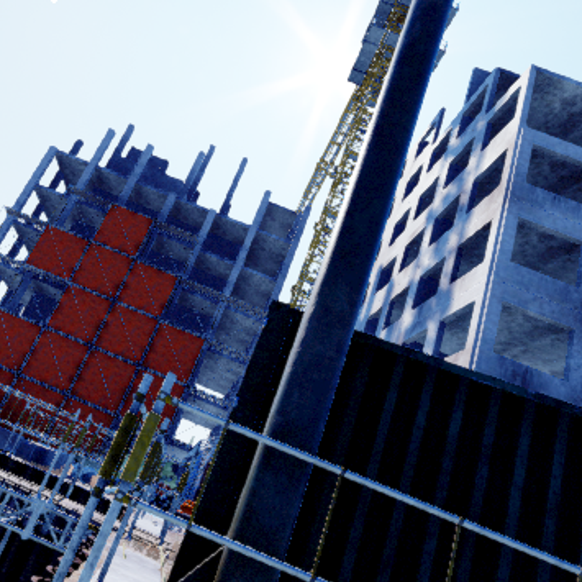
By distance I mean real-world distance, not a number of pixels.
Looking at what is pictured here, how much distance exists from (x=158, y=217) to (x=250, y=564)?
45150 mm

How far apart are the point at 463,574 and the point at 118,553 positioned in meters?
3.87

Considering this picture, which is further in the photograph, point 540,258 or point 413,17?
point 540,258

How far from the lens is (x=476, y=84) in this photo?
36.8 meters

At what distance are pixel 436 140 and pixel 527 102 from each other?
12.8m

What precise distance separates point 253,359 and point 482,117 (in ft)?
99.6

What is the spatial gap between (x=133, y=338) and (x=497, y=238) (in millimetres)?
27124

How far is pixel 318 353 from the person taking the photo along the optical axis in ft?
10.8

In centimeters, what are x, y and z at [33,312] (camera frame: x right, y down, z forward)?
(-2323, 191, 4419)

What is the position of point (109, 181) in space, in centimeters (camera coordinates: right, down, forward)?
(-1750, -1049, 4770)

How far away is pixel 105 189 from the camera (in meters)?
49.4

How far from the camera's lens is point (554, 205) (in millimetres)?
24045

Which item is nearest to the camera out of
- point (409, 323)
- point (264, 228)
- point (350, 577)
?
point (350, 577)

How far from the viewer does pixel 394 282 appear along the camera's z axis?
3465cm

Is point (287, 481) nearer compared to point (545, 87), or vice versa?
point (287, 481)

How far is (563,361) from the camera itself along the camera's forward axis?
1025 inches

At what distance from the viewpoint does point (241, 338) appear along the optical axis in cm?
5071

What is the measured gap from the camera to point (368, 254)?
143 inches

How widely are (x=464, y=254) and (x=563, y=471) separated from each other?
81.3 feet

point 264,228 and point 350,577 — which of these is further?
point 264,228

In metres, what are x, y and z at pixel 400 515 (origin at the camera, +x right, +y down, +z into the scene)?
(0.76, 1.64, 4.04)

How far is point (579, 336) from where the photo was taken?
22.1 meters

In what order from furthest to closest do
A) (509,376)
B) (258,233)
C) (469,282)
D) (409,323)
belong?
1. (258,233)
2. (409,323)
3. (469,282)
4. (509,376)
